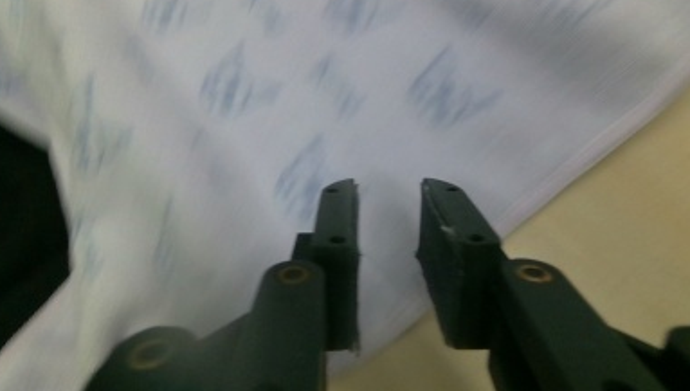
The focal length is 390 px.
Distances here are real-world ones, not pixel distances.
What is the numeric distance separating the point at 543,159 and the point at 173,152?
0.15 m

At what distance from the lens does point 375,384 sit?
12.8cm

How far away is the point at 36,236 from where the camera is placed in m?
0.21

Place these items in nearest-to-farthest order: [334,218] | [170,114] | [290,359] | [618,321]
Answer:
[290,359] < [334,218] < [618,321] < [170,114]

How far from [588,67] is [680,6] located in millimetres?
40

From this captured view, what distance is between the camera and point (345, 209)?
0.09 metres

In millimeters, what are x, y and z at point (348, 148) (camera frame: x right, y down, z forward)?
(2, -19, 161)

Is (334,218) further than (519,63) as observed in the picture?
No

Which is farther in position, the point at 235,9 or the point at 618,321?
the point at 235,9

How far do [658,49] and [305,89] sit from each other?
137 mm

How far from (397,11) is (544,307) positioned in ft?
0.47

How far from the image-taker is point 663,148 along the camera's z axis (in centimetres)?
13.6

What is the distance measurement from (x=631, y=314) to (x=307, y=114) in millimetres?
137

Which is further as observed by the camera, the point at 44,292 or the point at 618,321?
the point at 44,292

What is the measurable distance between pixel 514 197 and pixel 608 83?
0.210ft

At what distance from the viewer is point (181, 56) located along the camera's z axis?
18.4 centimetres

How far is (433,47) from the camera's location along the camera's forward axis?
161 mm

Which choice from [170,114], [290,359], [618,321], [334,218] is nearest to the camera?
[290,359]

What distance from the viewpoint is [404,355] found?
12.5 cm

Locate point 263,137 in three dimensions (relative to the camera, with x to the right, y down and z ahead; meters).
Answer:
(-0.035, -0.025, 0.168)

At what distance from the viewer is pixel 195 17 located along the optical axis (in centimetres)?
18.6

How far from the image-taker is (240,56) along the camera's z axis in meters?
0.18

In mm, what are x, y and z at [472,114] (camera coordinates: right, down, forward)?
(49, -31, 147)
